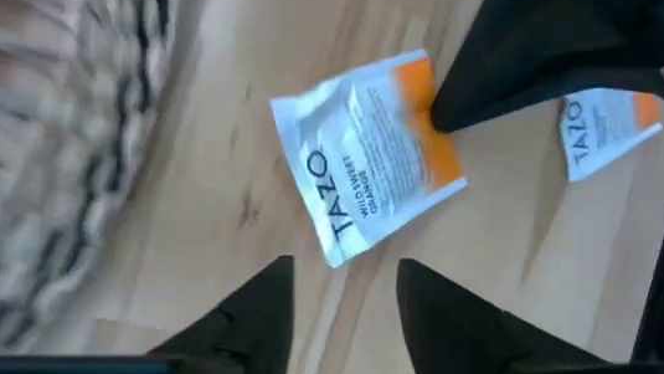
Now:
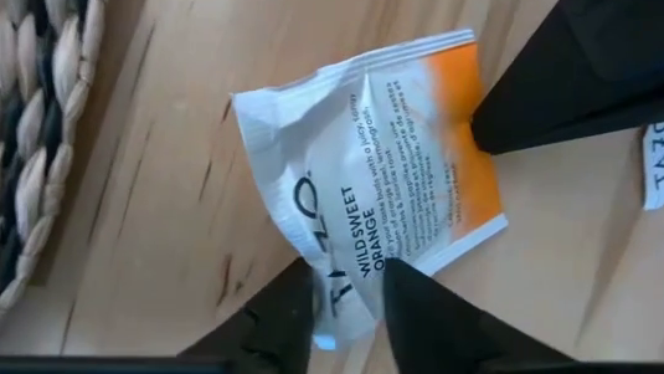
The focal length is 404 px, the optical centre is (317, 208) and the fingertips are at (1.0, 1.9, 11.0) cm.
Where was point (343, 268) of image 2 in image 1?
[346, 210]
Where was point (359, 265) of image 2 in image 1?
[359, 209]
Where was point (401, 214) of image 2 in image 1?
[385, 173]
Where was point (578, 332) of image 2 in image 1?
[521, 279]
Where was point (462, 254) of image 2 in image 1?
[434, 204]
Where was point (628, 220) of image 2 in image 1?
[556, 188]
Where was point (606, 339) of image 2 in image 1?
[546, 288]
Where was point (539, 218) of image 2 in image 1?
[486, 181]
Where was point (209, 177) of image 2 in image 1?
[236, 135]
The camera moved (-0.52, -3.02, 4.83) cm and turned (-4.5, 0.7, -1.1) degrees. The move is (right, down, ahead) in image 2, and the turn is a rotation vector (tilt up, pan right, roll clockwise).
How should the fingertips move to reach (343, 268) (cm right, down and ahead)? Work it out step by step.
Same point in image 1: (346, 210)
Lens distortion: small
Corrected for the turn = (346, 210) rotated by (4.5, -0.7, 1.1) degrees = (341, 179)
Shift in y = 179 - 268 = -89 px
Pixels from centre = 179 - 208 = -29 px
Depth = (focal length · move down - pixels from centre · move ahead) / shift = (404 · (-3.02) - (-29) · 4.83) / (-89) = (-1220.08 - (-140.07)) / (-89) = -1080.01 / (-89) = 12.1 cm
Right of the camera = (x - centre x) · depth / focal length = (343 - 317) · 12.1 / 404 = 0.8 cm
Down from the camera = (y - centre y) · depth / focal length = (268 - 208) · 12.1 / 404 = 1.8 cm
Offset = (right, down, depth) - fingertips = (0.8, 1.8, 12.1) - (1.0, 1.9, 11.0) = (-0.2, -0.1, 1.1) cm
Is that point where the fingertips would close? maybe
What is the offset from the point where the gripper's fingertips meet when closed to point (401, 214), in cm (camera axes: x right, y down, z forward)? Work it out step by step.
Same point in image 1: (385, 173)
Lens distortion: small
Corrected for the turn = (385, 173) rotated by (4.5, -0.7, 1.1) degrees = (382, 142)
Shift in y = 142 - 214 = -72 px
Pixels from centre = 142 - 208 = -66 px
Depth = (focal length · move down - pixels from centre · move ahead) / shift = (404 · (-3.02) - (-66) · 4.83) / (-72) = (-1220.08 - (-318.78)) / (-72) = -901.3 / (-72) = 12.5 cm
Right of the camera = (x - centre x) · depth / focal length = (401 - 317) · 12.5 / 404 = 2.6 cm
Down from the camera = (y - centre y) · depth / focal length = (214 - 208) · 12.5 / 404 = 0.2 cm
Offset = (right, down, depth) - fingertips = (2.6, 0.2, 12.5) - (1.0, 1.9, 11.0) = (1.6, -1.7, 1.5) cm
Is that point where the fingertips would close? no
